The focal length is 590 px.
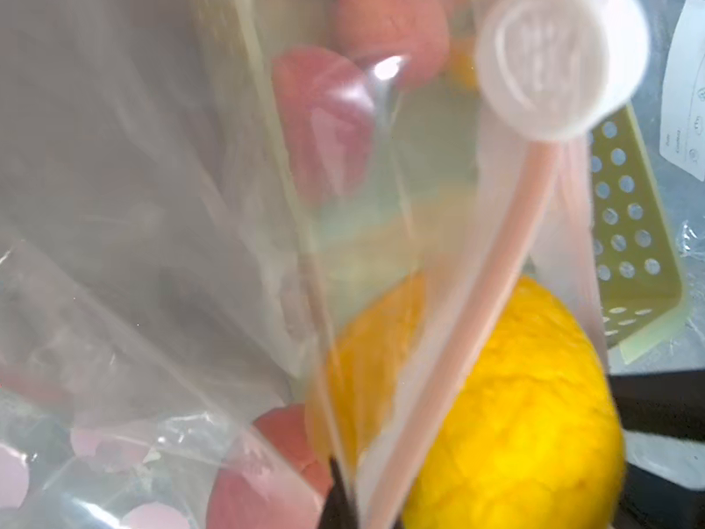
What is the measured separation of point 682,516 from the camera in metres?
0.159

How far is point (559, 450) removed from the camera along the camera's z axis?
11.0 centimetres

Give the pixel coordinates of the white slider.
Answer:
(560, 59)

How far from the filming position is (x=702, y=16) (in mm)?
475

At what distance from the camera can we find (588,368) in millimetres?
117

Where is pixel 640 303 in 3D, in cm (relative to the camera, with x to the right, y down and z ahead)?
(16.1, 1.8, 33.2)

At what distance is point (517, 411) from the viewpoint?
10.9 centimetres

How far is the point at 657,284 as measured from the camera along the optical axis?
0.328 metres

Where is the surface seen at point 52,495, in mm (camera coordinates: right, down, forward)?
(-117, 82, 247)

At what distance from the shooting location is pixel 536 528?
10.8 cm

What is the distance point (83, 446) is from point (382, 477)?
7.91 inches

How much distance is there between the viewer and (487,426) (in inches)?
4.25
